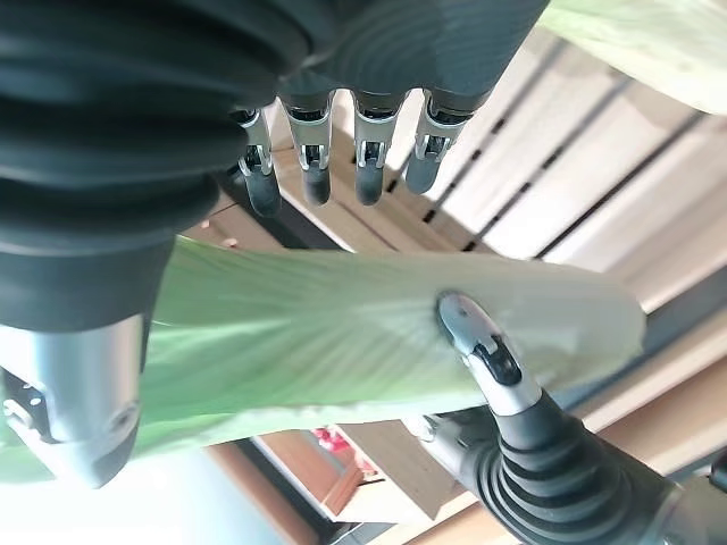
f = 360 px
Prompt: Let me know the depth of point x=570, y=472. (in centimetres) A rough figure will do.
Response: Roughly 18 centimetres from the viewpoint.

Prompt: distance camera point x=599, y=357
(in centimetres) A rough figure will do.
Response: 20 centimetres from the camera.

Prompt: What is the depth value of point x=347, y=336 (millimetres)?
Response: Roughly 128 millimetres.

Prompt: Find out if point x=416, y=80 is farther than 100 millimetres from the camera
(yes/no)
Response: no

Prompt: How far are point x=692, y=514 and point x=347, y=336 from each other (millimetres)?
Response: Looks like 203 millimetres.

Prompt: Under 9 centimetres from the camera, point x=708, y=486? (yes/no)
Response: no

